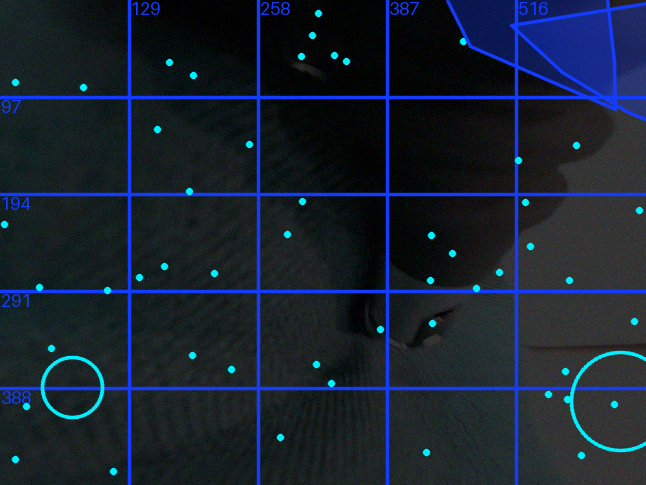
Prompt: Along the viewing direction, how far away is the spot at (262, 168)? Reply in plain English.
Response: 6.7 centimeters from the camera.

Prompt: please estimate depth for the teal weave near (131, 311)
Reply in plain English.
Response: The teal weave near (131, 311) sits about 5.8 centimeters away.

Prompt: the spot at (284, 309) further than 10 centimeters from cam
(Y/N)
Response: N.

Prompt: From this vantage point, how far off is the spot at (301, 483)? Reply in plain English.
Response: Close to 6.2 centimeters.

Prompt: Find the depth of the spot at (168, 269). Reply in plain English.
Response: 6.1 centimeters from the camera.

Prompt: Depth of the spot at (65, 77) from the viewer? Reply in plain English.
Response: The depth is 5.7 centimeters.

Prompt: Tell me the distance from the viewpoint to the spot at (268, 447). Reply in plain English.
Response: It's about 6.5 centimeters away.

